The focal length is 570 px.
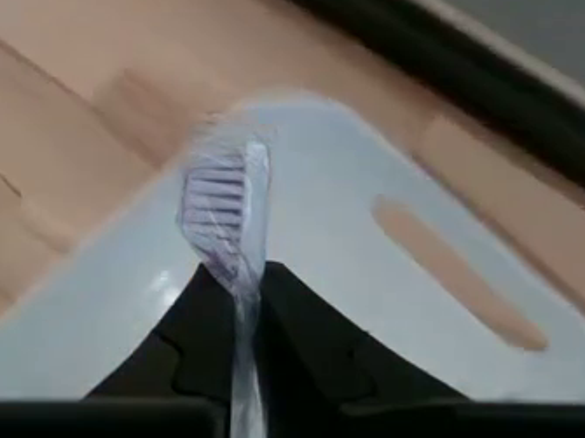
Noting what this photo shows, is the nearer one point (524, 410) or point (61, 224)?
point (524, 410)

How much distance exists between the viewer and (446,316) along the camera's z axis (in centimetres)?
22.8

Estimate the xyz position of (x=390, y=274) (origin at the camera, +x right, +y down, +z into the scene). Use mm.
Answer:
(36, 21, 227)

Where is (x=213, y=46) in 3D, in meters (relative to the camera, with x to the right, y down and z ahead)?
(-0.034, -0.074, 0.240)

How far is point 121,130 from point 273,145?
0.062 metres

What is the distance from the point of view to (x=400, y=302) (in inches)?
8.86

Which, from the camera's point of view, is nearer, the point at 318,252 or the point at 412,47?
the point at 318,252

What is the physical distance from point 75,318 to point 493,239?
164 millimetres

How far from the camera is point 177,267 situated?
0.208 meters

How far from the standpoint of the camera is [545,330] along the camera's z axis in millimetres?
235

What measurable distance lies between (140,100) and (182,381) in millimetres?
182

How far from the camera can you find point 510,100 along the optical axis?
25.0 cm

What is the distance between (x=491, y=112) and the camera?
25.8cm

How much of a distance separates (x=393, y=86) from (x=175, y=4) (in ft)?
0.334

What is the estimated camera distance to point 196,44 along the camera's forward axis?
0.238 meters

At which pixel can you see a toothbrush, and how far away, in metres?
(229,231), 0.099 metres

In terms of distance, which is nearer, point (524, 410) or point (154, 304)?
point (524, 410)

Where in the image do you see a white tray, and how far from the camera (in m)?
(451, 283), 0.232 m

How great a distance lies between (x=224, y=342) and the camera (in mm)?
73
